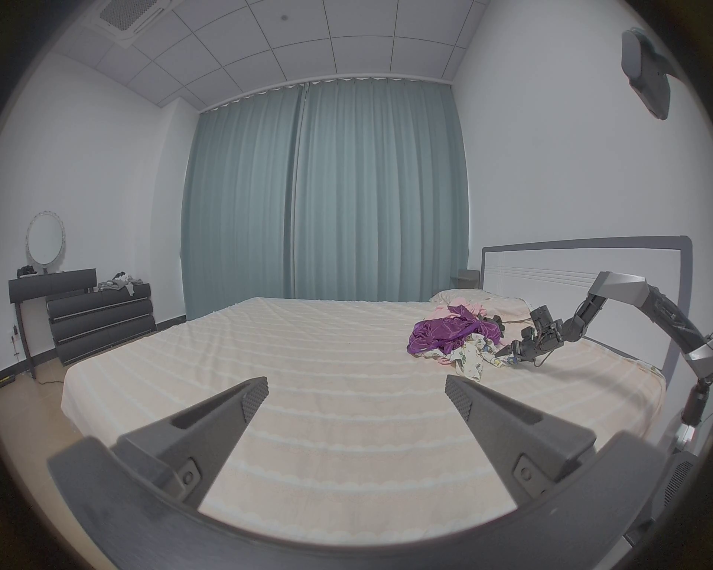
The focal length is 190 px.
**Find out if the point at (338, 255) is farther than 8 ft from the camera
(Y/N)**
N

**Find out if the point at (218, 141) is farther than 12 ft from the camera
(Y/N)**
N

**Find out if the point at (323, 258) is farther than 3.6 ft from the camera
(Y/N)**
Y

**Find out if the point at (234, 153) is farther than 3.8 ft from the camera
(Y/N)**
Y

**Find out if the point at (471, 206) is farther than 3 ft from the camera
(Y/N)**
Y

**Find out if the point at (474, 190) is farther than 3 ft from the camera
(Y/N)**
Y

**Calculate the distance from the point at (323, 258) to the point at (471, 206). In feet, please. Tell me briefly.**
My estimate is 5.0 ft.

